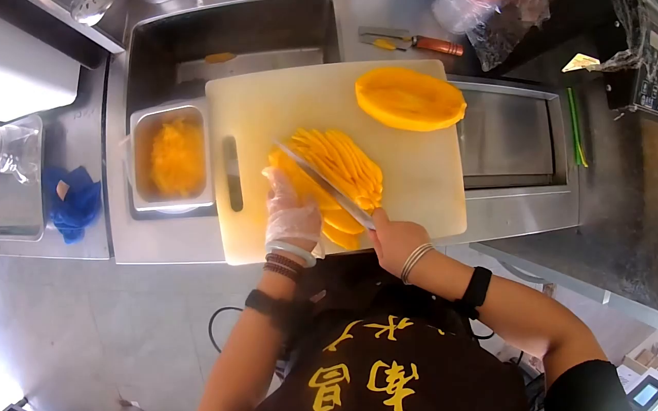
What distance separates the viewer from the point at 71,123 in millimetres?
454

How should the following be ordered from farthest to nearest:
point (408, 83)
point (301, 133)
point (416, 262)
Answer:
point (301, 133) → point (408, 83) → point (416, 262)

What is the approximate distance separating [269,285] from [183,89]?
23.73 inches

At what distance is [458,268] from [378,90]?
26.0cm

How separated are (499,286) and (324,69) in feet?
1.302

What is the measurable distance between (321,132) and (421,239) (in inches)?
8.32

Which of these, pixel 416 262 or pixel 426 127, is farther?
pixel 426 127

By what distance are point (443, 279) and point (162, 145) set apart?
496 mm

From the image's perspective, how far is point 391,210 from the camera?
484 mm

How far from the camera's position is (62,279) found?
110.9 cm

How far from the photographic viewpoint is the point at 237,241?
1.546ft

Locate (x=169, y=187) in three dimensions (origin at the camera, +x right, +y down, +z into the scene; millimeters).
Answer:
(-283, -32, 511)

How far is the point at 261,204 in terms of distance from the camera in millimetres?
473

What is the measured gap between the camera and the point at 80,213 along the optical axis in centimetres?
46.6

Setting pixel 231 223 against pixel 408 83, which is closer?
pixel 408 83

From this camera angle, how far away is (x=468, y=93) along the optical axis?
84.1 cm

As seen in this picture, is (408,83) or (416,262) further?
(408,83)

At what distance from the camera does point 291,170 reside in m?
0.463

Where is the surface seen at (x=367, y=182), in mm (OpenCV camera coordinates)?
(59, -34, 471)

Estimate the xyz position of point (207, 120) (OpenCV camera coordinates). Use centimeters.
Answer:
(-18.9, -13.4, 45.4)

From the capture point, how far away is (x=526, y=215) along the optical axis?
822 mm

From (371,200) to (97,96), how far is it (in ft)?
1.815

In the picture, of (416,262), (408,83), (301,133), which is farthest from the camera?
(301,133)
